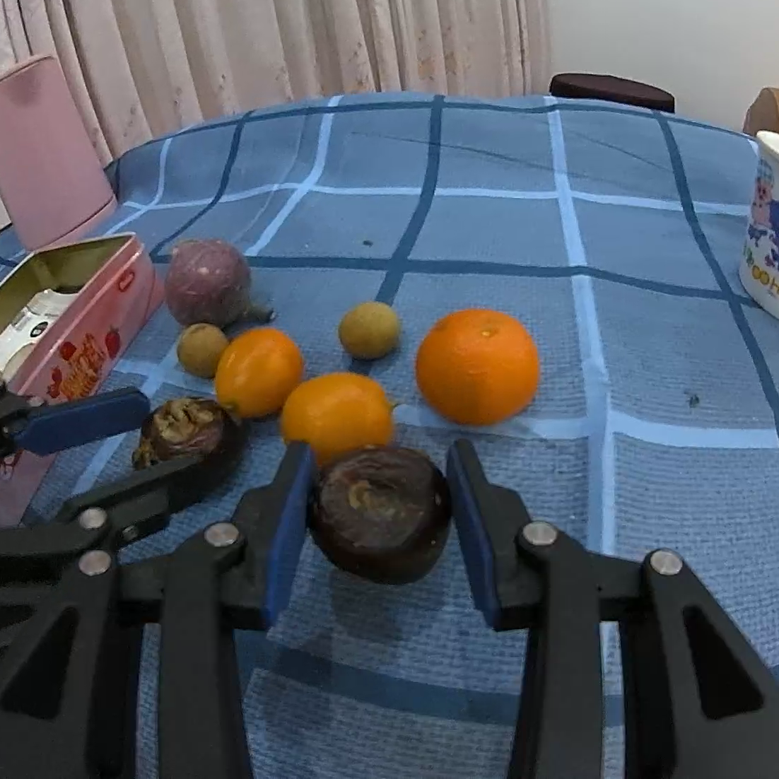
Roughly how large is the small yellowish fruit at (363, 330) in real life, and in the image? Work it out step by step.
Physical size ≈ 2.7 cm
Opposite edges: (338, 330), (399, 330)
Apparent size = 399 - 338 = 61 px
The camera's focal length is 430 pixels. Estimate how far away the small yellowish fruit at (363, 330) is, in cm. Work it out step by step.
Distance from the camera = focal length × physical size / apparent size = 430 × 2.7 / 61 = 19.0 cm
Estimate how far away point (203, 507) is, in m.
0.149
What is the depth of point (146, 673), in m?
0.094
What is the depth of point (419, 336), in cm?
20.4
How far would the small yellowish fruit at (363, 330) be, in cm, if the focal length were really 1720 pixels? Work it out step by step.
Distance from the camera = focal length × physical size / apparent size = 1720 × 2.7 / 61 = 76.1 cm
